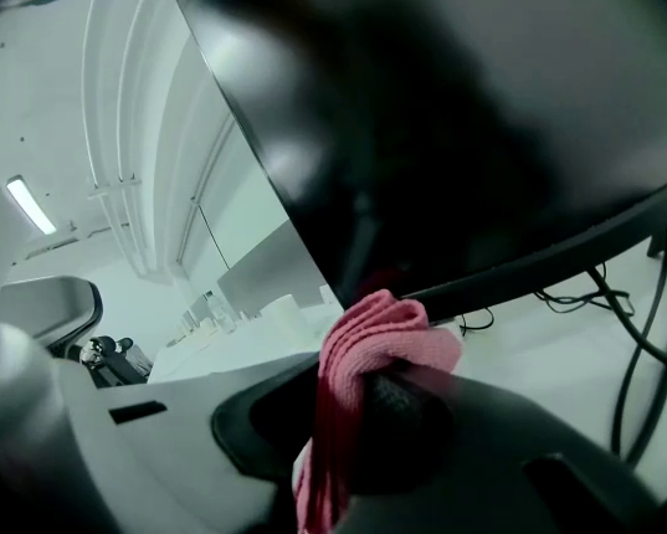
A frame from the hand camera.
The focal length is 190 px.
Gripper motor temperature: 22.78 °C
Q: camera to the spot at pixel x=294, y=234 distance pls
Give it in cm.
A: 48.6 cm
Q: Range to the cloth at x=364, y=360 in cm?
A: 8.1 cm
Q: Which is nearer to the camera, would you say: the spot at pixel x=367, y=347 or the spot at pixel x=272, y=256?
A: the spot at pixel x=367, y=347
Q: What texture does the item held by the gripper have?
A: It has a soft, ribbed or woven-looking texture.
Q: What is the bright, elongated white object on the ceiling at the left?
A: It is a ceiling light.
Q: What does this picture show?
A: A gripper holds a piece of pink fabric beneath a large dark glossy panel in a white room with a lit ceiling light.
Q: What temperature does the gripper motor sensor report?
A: The gripper motor temperature is 22.78 °C.
